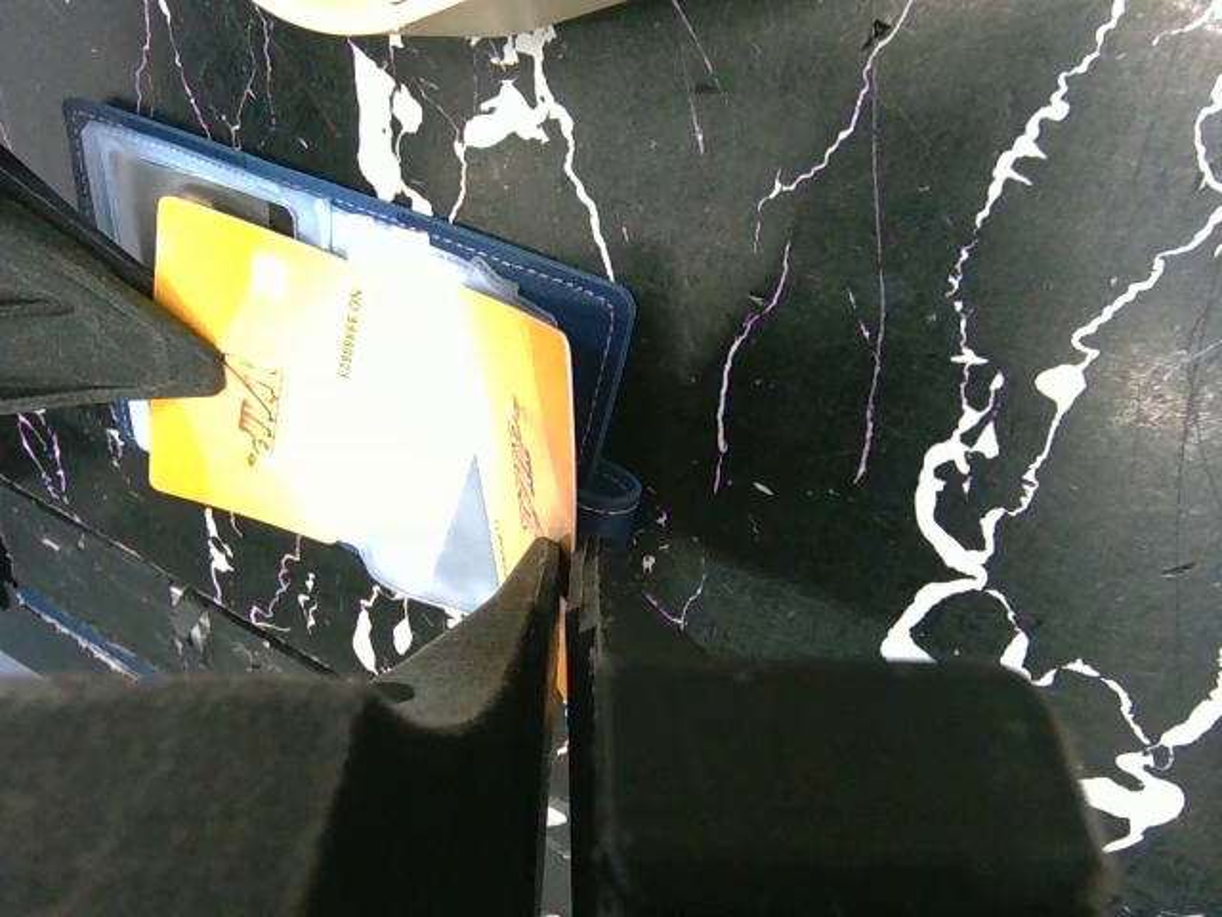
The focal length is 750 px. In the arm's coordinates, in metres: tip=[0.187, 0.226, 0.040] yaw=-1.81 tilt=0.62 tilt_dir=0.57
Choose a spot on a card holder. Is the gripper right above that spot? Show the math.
Card holder: at (134, 161)
Going straight down, the gripper lands at: (610, 510)
Gap right in the image ≈ -0.128 m
Gap up in the image ≈ 0.065 m
Image right, in the arm's axes = (cos(yaw), sin(yaw)) = (cos(-1.81), sin(-1.81)) = (-0.237, -0.972)
Image up, in the arm's axes = (-sin(yaw), cos(yaw)) = (0.972, -0.237)
Move = gap right × image right + gap up × image up = -0.128 × (-0.237, -0.972) + 0.065 × (0.972, -0.237) = (0.094, 0.109) m
New position = tip + move = (0.187, 0.226) + (0.094, 0.109) = (0.281, 0.335) m
Length of the move = √(0.094² + 0.109²) = 0.144 m
Lined up (within 0.02 m)? 0.144 ≥ 0.02, so no
